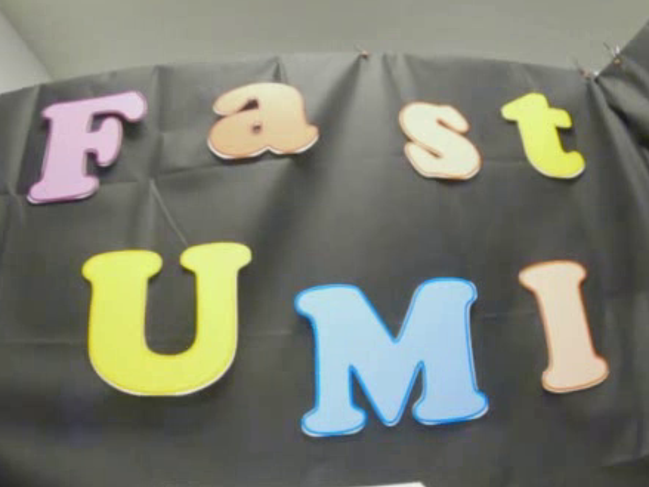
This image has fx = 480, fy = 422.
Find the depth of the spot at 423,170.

It's roughly 110.0 cm from the lens.

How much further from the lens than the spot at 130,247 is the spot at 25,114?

Looks like 18.2 cm.

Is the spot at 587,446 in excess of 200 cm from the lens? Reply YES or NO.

NO

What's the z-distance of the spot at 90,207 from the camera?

Roughly 100.4 cm from the viewpoint.

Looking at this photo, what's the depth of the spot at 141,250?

Approximately 94.8 cm.

